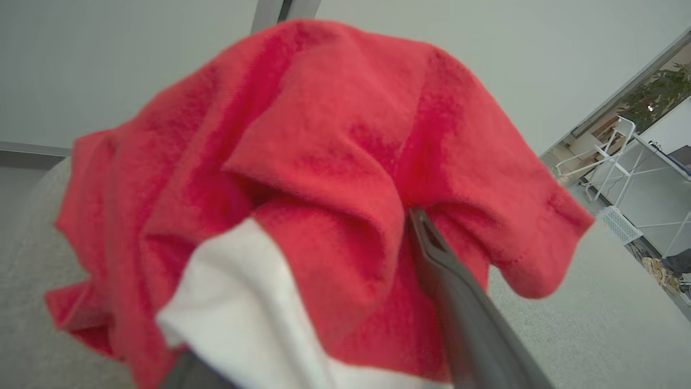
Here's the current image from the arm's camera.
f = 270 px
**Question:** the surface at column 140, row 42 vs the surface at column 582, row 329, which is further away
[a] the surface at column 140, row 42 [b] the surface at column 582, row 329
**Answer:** [a] the surface at column 140, row 42

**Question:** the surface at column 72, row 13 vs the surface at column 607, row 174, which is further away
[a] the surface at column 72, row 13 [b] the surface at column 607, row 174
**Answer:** [b] the surface at column 607, row 174

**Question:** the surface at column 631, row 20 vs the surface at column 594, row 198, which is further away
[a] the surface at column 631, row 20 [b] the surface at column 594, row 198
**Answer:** [b] the surface at column 594, row 198

